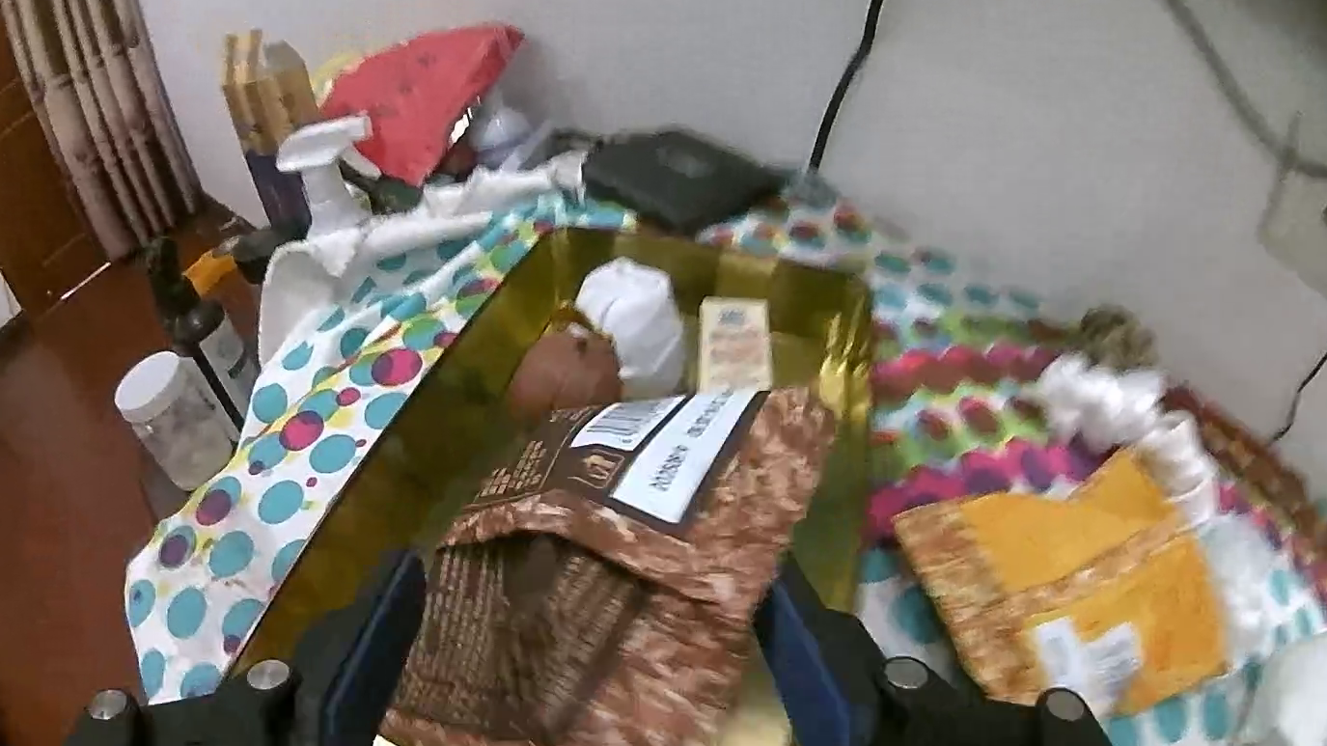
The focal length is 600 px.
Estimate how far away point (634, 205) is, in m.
0.370
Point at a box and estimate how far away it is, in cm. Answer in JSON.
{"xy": [432, 382], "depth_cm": 21.4}
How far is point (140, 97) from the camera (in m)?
1.649
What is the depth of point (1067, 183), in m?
0.249
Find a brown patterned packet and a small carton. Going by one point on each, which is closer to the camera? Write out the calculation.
Brown patterned packet: pixel (636, 567), depth ≈ 10.3 cm
Small carton: pixel (732, 335), depth ≈ 24.2 cm
Depths: 10.3 < 24.2
Answer: brown patterned packet
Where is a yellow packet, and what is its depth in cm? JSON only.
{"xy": [1080, 567], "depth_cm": 14.3}
